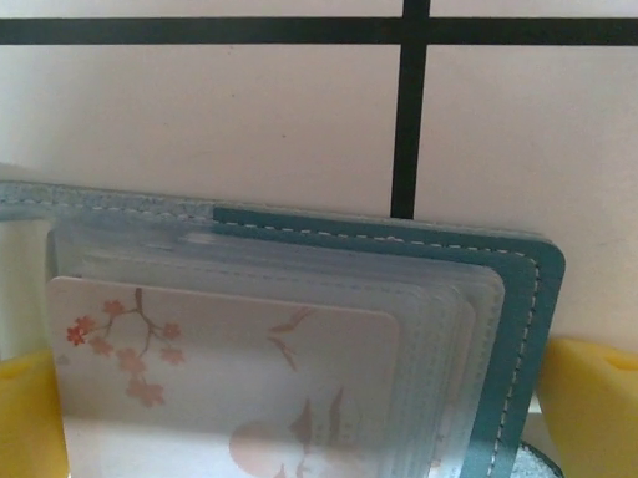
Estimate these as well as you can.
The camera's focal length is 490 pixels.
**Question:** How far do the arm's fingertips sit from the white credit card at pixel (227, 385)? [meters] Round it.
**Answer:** ~0.02 m

